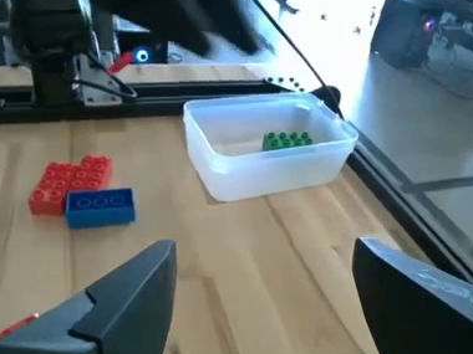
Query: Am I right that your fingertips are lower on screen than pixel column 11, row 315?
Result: No.
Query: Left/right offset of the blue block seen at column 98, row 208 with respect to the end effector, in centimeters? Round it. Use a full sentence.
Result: Centering the tool tip on the blue block seen at column 98, row 208 calls for a sideways translation of 14 centimeters left.
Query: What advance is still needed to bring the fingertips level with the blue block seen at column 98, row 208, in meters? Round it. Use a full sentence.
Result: Projected onto the approach axis, the distance from the fingertips to the blue block seen at column 98, row 208 comes to 0.27 meters.
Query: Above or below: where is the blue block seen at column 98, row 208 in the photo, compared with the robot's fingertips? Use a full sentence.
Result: In the photo, the blue block seen at column 98, row 208 is above the robot's fingertips.
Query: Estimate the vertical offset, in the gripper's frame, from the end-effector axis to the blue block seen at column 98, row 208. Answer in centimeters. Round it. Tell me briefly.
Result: Move the gripper 10 centimeters down.
